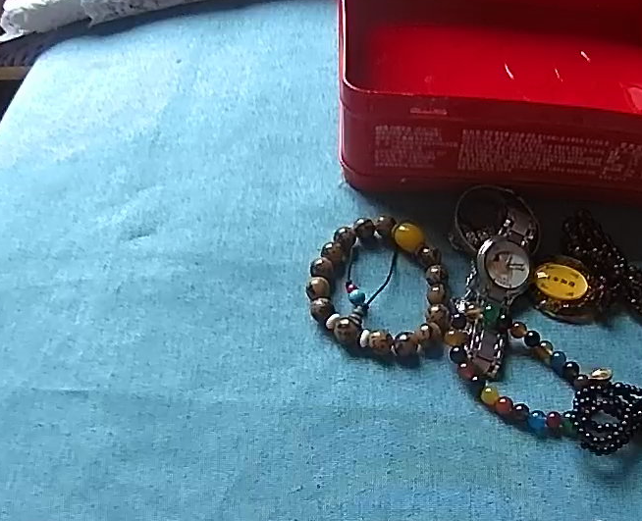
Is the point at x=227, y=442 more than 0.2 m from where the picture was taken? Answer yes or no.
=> yes
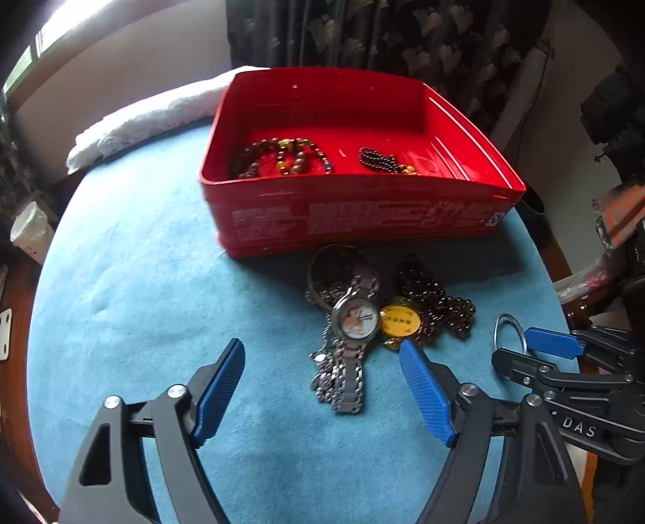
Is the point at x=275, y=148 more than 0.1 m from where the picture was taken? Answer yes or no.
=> yes
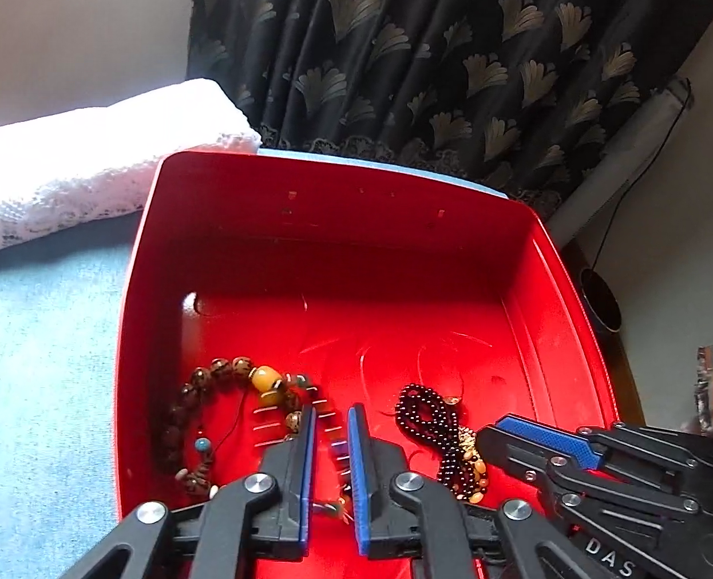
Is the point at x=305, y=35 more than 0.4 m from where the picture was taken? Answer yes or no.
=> yes
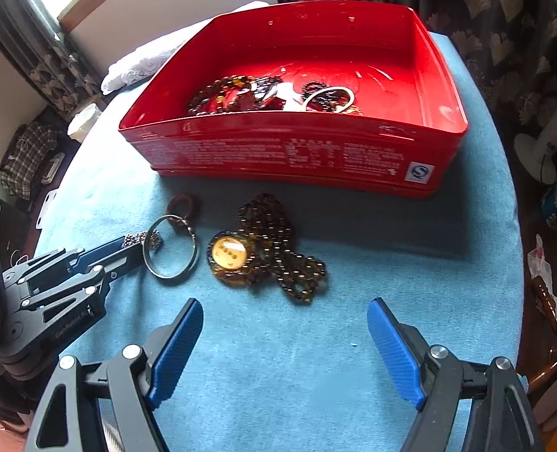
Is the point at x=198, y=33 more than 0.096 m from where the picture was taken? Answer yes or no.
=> yes
